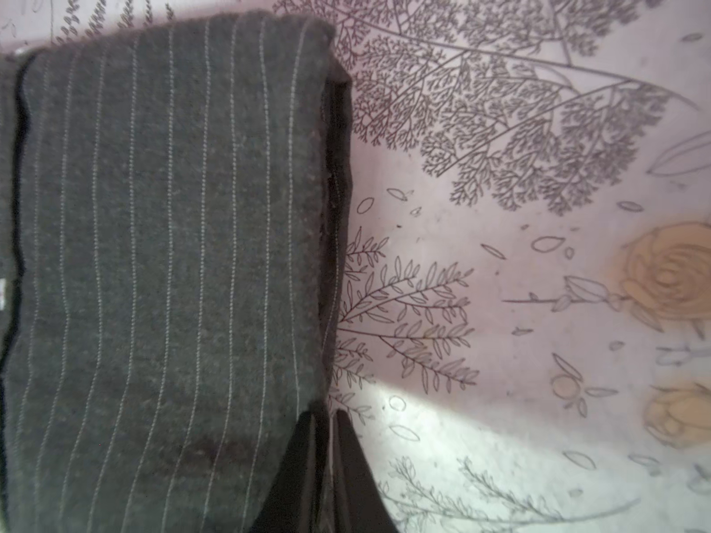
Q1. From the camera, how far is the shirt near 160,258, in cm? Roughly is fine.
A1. 9 cm

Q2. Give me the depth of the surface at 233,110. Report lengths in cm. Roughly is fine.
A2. 9 cm

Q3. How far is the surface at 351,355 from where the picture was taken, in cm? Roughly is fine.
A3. 12 cm

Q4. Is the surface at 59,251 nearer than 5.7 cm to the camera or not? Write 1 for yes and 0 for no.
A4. 0

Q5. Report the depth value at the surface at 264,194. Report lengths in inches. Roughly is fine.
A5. 4 in

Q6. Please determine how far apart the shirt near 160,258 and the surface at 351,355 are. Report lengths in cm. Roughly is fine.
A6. 8 cm

